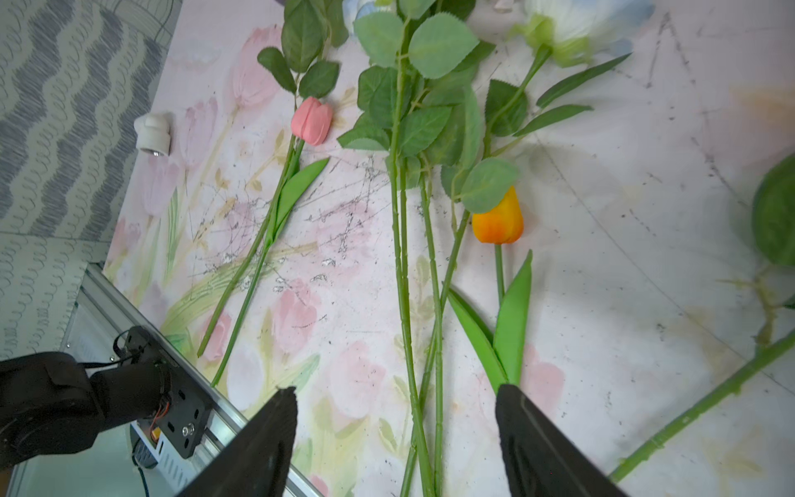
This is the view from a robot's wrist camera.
Query: Tell me the horizontal and vertical moves to align the end effector with the orange tulip at (498, 226).
Result: right by 7.3 centimetres and up by 0.9 centimetres
Query: Tell me the horizontal and vertical moves to align the end effector with the pink tulip bud at (310, 123).
Result: left by 8.7 centimetres and up by 6.3 centimetres
Query: In the approach direction, what's the distance between the fingertips and the pink tulip bud at (310, 123)?
Result: about 24.1 centimetres
Query: How far forward is the orange tulip at (498, 226), measured from the fingertips along where the gripper points?
Result: about 11.9 centimetres
